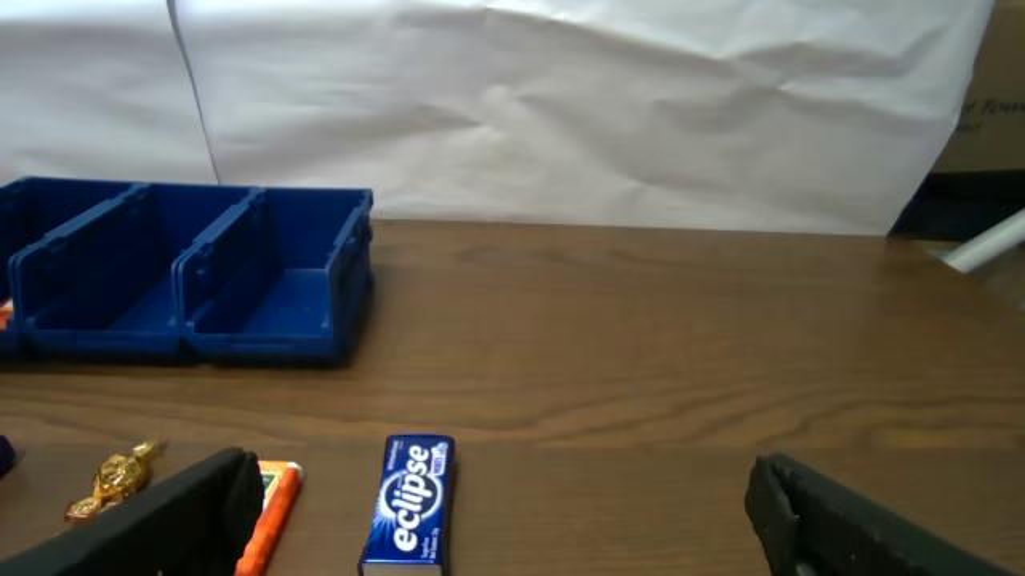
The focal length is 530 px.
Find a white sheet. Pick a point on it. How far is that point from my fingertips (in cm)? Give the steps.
Where the fingertips would meet: pixel (511, 454), depth ≈ 9.9 cm
White sheet: pixel (559, 111), depth ≈ 54.6 cm
Ahead = object depth - fingertip depth = 54.6 - 9.9 = 44.7 cm
Right of the fingertips ≈ 5.2 cm
Down from the fingertips ≈ -22.0 cm
Distance = √(ahead² + right² + down²) = √(44.7² + 5.2² + (-22.0)²) = 50.1 cm
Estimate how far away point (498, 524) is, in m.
0.275
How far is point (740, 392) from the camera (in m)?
0.378
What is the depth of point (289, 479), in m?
0.277
